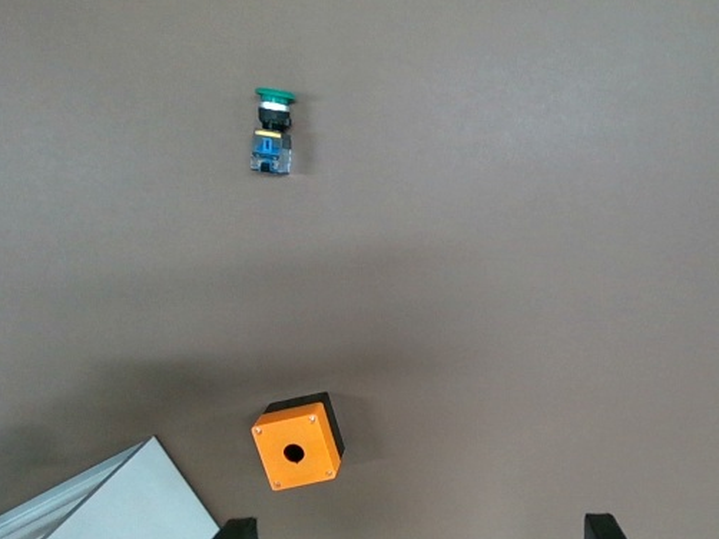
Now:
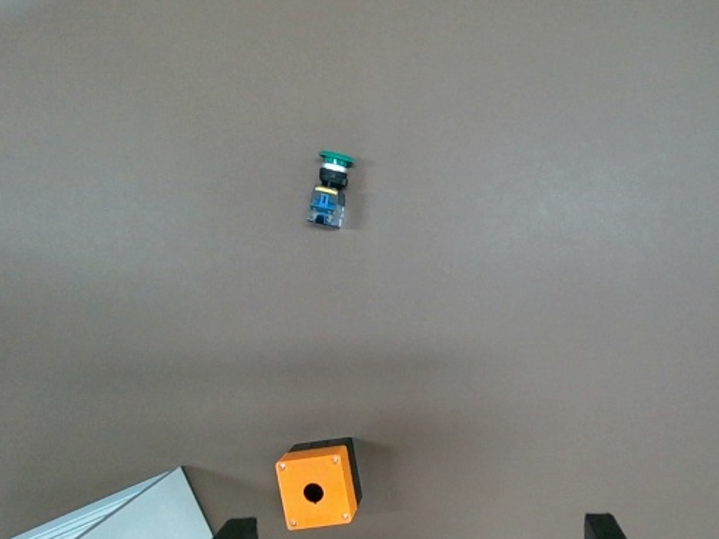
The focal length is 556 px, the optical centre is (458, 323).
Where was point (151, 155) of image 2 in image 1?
[61, 104]
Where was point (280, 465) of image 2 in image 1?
[255, 429]
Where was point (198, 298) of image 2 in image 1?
[144, 262]
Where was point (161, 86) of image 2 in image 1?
[56, 19]
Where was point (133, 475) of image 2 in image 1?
[106, 448]
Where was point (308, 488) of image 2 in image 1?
[288, 449]
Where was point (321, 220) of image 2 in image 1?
[267, 167]
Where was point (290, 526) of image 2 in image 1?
[274, 487]
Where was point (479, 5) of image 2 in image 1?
out of view
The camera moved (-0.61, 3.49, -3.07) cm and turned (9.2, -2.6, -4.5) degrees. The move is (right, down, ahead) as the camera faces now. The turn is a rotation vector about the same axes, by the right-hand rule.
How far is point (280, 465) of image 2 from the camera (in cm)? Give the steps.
In image 1: (255, 429)
Lens distortion: small
Corrected for the turn = (255, 429) rotated by (-9.2, 2.6, 4.5) degrees = (264, 507)
Shift in y = 507 - 465 = 42 px
Pixels from centre = 507 - 323 = 184 px
Depth = (focal length * move down - pixels from centre * move ahead) / shift = (556 * 3.49 - 184 * (-3.07)) / 42 = (1940.44 - (-564.88)) / 42 = 2505.32 / 42 = 59.7 cm
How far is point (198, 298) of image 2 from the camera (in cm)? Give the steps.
In image 1: (144, 262)
Lens distortion: small
Corrected for the turn = (144, 262) rotated by (-9.2, 2.6, 4.5) degrees = (181, 329)
Shift in y = 329 - 298 = 31 px
Pixels from centre = 329 - 323 = 6 px
Depth = (focal length * move down - pixels from centre * move ahead) / shift = (556 * 3.49 - 6 * (-3.07)) / 31 = (1940.44 - (-18.42)) / 31 = 1958.86 / 31 = 63.2 cm
